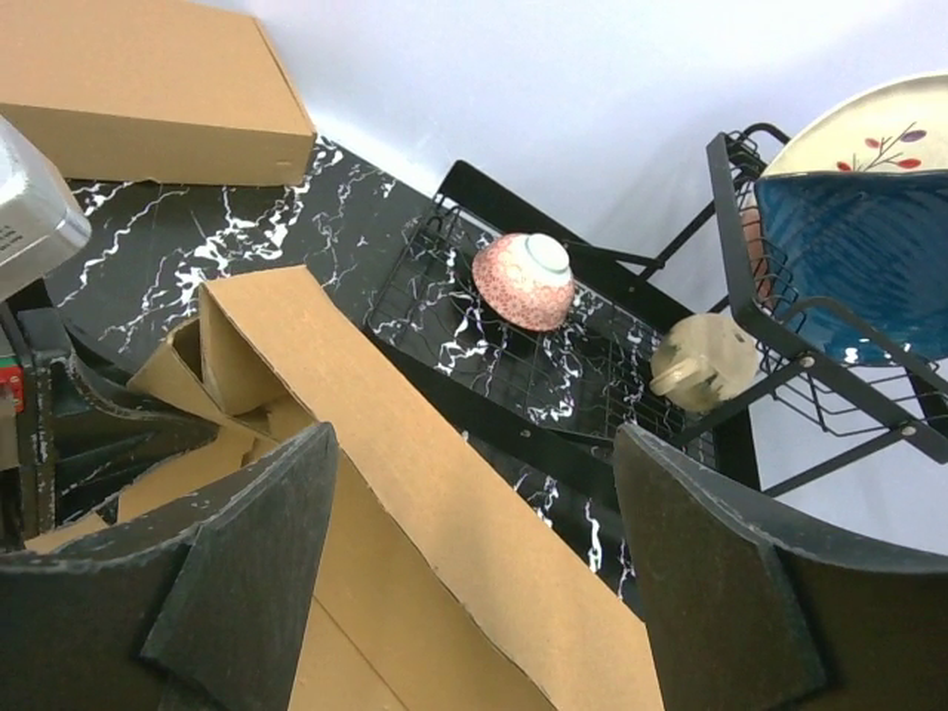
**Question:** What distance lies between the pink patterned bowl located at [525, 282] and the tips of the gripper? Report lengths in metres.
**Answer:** I estimate 0.439 metres.

